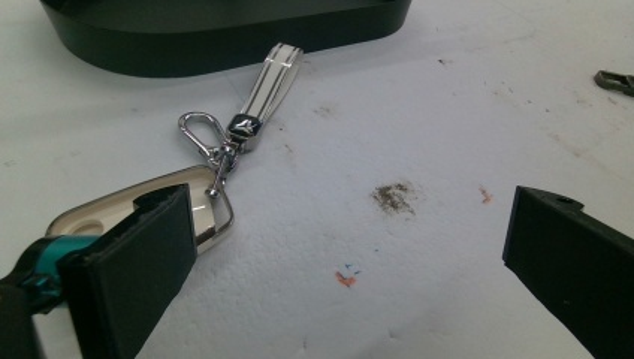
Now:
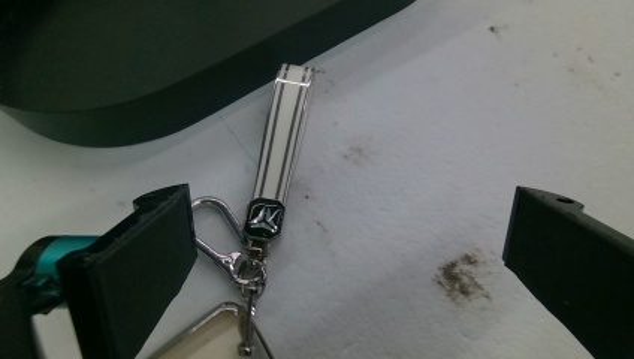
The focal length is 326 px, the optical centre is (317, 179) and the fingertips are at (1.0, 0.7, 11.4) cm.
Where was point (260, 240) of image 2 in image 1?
[239, 138]
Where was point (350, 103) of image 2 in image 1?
[326, 83]
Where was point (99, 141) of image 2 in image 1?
[119, 67]
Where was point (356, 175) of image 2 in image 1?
[322, 123]
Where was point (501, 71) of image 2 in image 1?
[444, 85]
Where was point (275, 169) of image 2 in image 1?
[260, 101]
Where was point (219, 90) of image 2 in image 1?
[228, 51]
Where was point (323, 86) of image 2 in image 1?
[307, 70]
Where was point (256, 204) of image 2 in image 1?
[240, 117]
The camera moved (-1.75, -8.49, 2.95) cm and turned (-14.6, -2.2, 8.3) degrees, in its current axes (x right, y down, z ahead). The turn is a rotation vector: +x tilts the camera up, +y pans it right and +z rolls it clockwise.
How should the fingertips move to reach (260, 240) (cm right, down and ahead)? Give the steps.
Same point in image 1: (239, 138)
Lens distortion: small
Corrected for the turn = (239, 138) rotated by (14.6, 2.2, -8.3) degrees = (236, 62)
Parallax in y = 62 − 240 = -178 px
Pixels from centre = 62 − 179 = -117 px
Depth = (focal length × move down − pixels from centre × move ahead) / parallax = (326 × (-8.49) − (-117) × 2.95) / (-178) = (-2767.74 − (-345.15)) / (-178) = -2422.59 / (-178) = 13.6 cm
Right of the camera = (x − centre x) × depth / focal length = (260 − 317) × 13.6 / 326 = -2.4 cm
Down from the camera = (y − centre y) × depth / focal length = (240 − 179) × 13.6 / 326 = 2.5 cm
From the fingertips = (right, down, depth) − fingertips = (-2.4, 2.5, 13.6) − (1.0, 0.7, 11.4) = (-3.4, 1.8, 2.2) cm
Between the fingers? no
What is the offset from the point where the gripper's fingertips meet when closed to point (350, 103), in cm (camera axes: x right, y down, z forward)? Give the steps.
Same point in image 1: (326, 83)
Lens distortion: small
Corrected for the turn = (326, 83) rotated by (14.6, 2.2, -8.3) degrees = (318, -18)
Parallax in y = -18 − 103 = -121 px
Pixels from centre = -18 − 179 = -197 px
Depth = (focal length × move down − pixels from centre × move ahead) / parallax = (326 × (-8.49) − (-197) × 2.95) / (-121) = (-2767.74 − (-581.15)) / (-121) = -2186.59 / (-121) = 18.1 cm
Right of the camera = (x − centre x) × depth / focal length = (350 − 317) × 18.1 / 326 = 1.8 cm
Down from the camera = (y − centre y) × depth / focal length = (103 − 179) × 18.1 / 326 = -4.2 cm
From the fingertips = (right, down, depth) − fingertips = (1.8, -4.2, 18.1) − (1.0, 0.7, 11.4) = (0.8, -4.9, 6.7) cm
Between the fingers? no
